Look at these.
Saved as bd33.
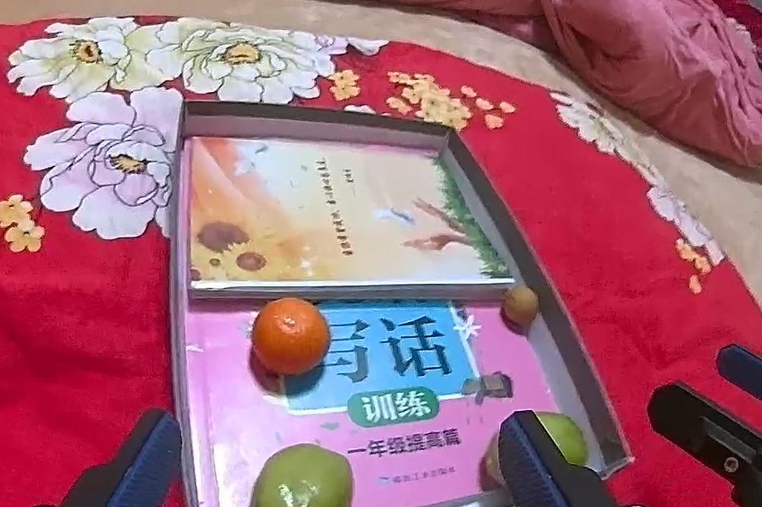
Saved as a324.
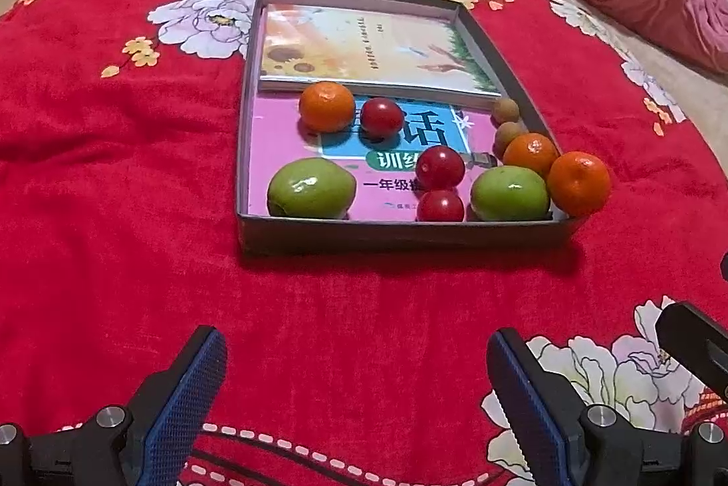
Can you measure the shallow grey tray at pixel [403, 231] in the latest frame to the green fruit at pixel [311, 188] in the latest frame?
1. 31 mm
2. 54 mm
2.
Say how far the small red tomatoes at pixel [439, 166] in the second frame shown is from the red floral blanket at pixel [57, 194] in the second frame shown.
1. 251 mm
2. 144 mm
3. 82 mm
1.
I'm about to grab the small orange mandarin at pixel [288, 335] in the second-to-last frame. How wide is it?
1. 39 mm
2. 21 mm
1.
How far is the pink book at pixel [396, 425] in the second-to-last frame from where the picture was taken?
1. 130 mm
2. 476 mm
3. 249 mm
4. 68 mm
3.
